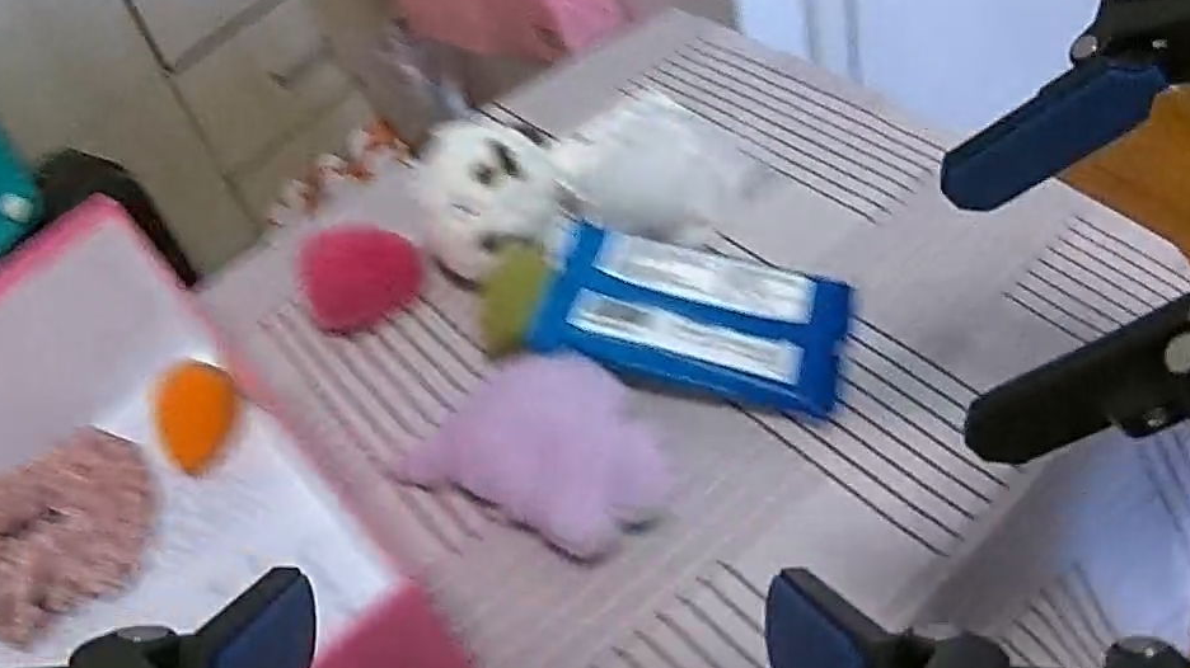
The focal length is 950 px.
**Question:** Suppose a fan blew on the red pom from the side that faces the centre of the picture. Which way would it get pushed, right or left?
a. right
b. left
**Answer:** b. left

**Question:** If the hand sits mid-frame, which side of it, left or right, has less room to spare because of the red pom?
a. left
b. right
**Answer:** a. left

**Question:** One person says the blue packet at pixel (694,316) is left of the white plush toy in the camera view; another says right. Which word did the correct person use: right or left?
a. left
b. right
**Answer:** b. right

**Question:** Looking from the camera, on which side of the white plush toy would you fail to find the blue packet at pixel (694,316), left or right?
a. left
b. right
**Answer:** a. left

